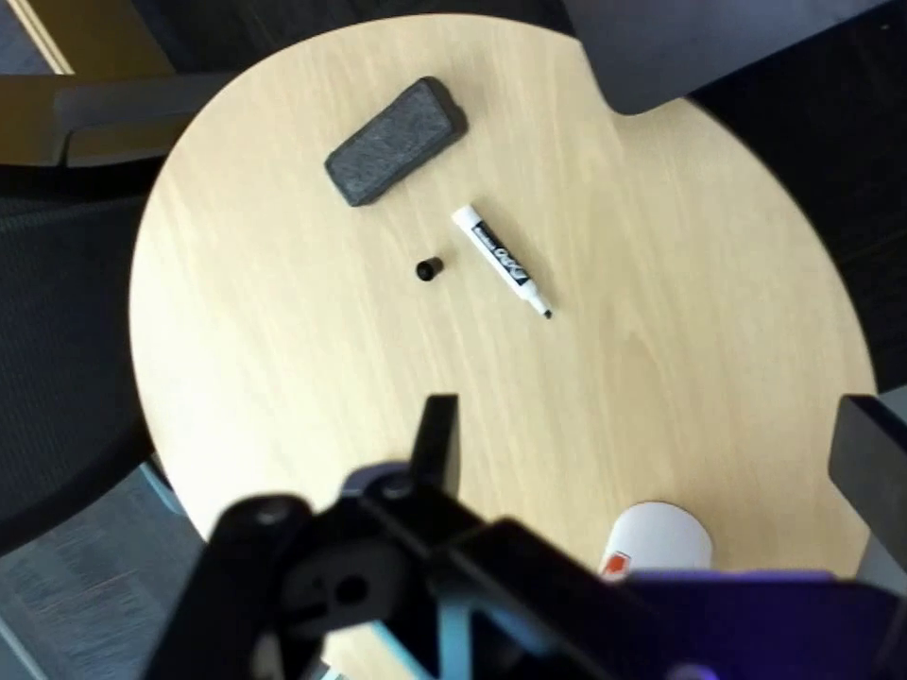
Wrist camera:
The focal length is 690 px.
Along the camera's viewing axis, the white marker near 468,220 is 59.0 cm out.
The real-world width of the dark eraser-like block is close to 5.3 cm.
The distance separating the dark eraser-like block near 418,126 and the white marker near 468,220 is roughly 8.6 cm.
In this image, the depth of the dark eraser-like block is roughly 55.6 cm.
